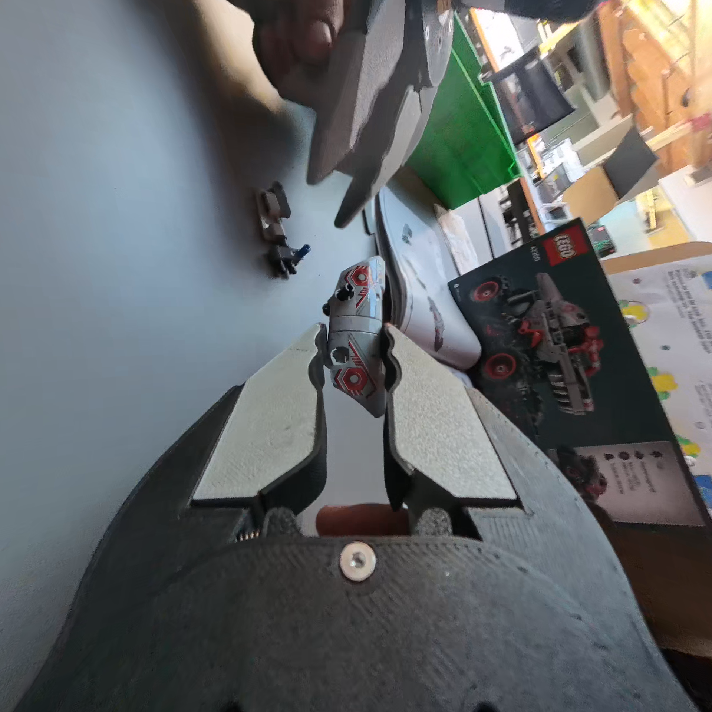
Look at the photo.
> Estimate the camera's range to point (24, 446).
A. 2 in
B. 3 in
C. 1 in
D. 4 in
D.
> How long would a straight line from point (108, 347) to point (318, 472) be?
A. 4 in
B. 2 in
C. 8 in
A.
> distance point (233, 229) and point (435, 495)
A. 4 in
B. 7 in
B.
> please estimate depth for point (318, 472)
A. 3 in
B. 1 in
A.
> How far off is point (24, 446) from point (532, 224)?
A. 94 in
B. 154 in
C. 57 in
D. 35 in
A.
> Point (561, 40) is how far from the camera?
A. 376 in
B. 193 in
B.
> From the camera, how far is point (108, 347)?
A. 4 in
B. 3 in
A.
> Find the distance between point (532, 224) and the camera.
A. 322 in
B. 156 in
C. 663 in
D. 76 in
D.
